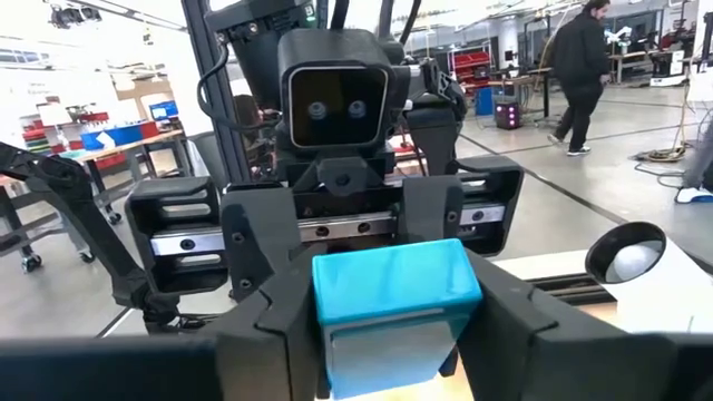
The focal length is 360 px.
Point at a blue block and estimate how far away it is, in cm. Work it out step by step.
Location: (397, 293)
Endpoints: (322, 328), (478, 302)
Span in the image = √((478 − 322)² + (328 − 302)²) = 158 px
Physical span ≈ 3.4 cm
Depth = focal length × physical span ÷ span in the image = 360 × 3.4 ÷ 158 = 7.7 cm
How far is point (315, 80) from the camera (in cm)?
15.6
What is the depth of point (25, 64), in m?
4.175
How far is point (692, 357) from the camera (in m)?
0.035
